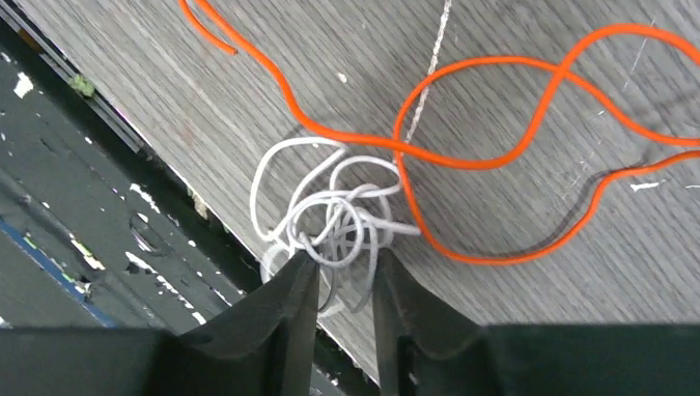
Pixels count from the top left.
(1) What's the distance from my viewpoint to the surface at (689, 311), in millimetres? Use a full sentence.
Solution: Measured from the camera, the surface at (689, 311) is 139mm away.
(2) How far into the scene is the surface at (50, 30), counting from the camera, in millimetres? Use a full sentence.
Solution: The range from the camera to the surface at (50, 30) is 151mm.
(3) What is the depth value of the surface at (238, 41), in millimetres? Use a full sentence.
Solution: Along the camera's viewing axis, the surface at (238, 41) is 139mm out.
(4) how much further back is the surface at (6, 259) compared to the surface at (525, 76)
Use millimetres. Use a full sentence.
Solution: The distance from the camera to the surface at (6, 259) exceeds that to the surface at (525, 76) by 61mm.
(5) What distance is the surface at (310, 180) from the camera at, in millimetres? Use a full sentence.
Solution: In this image, the depth of the surface at (310, 180) is roughly 150mm.
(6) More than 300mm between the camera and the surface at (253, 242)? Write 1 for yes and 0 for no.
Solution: 0
